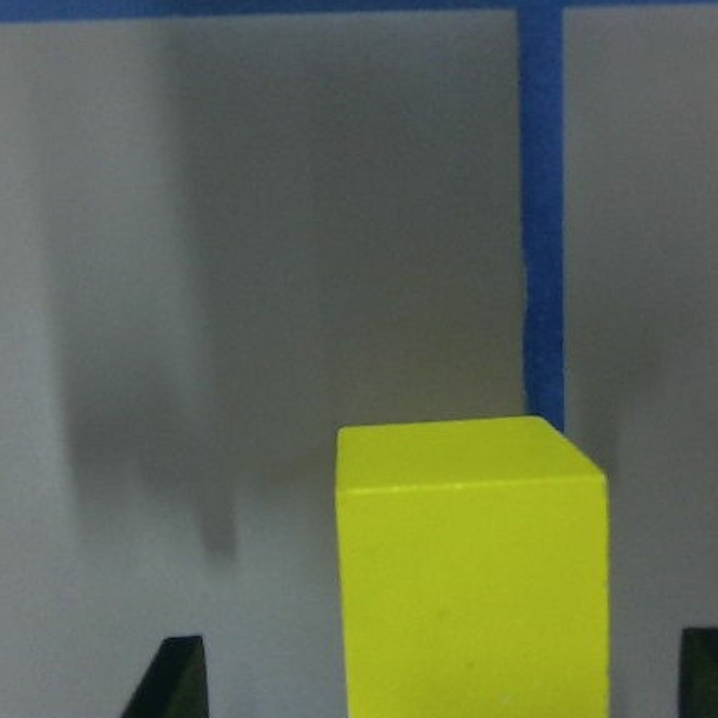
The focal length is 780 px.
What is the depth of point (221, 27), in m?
0.17
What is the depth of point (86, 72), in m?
0.17
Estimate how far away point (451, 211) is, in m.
0.18
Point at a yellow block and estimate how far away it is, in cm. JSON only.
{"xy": [476, 586], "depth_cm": 14.3}
